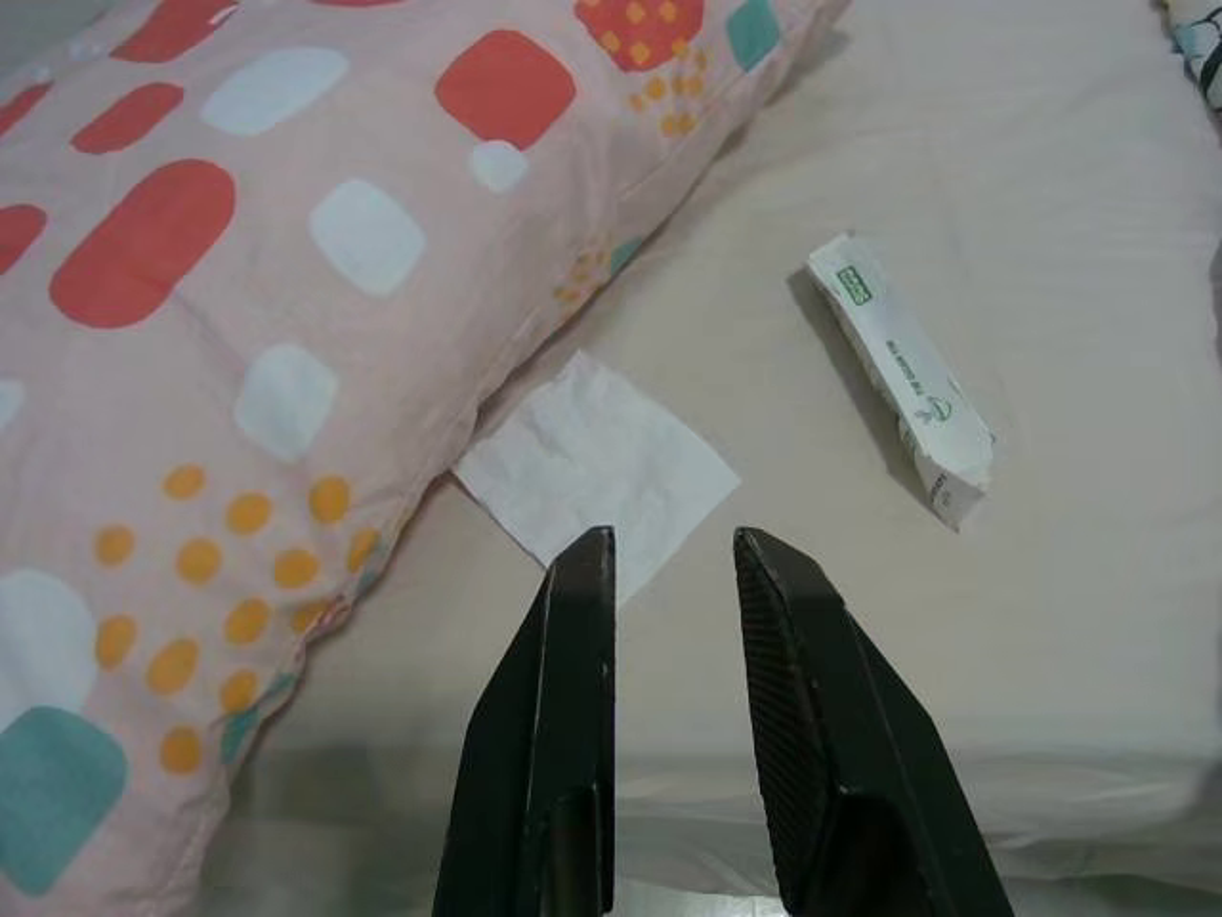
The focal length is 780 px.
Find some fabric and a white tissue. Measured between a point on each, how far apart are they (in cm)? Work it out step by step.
Fabric: at (294, 224), depth ≈ 29.5 cm
White tissue: at (587, 453), depth ≈ 38.1 cm
Difference across the image ≈ 14.0 cm
Depth difference = 38.1 − 29.5 = 8.6 cm
Distance = √(difference across the image² + depth difference²) = √(14.0² + 8.6²) = 16.4 cm
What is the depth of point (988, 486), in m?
0.348
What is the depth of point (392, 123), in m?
0.313
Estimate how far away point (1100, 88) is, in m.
0.564
